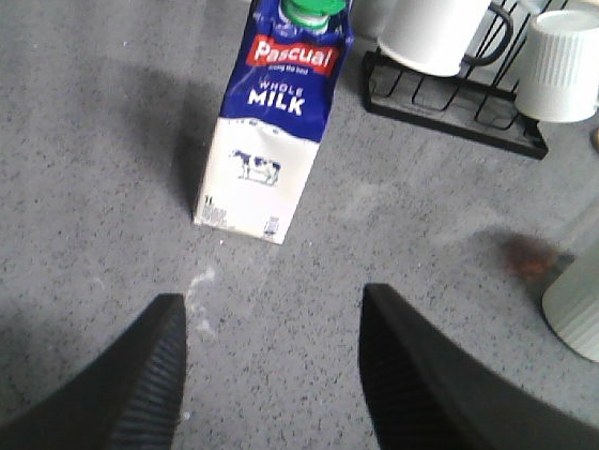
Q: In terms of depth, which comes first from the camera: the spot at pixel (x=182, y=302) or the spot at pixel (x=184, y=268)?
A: Looks like the spot at pixel (x=182, y=302).
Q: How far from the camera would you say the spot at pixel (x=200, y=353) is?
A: 34.3 cm from the camera.
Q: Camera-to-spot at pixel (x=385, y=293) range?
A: Looks like 10.9 cm.
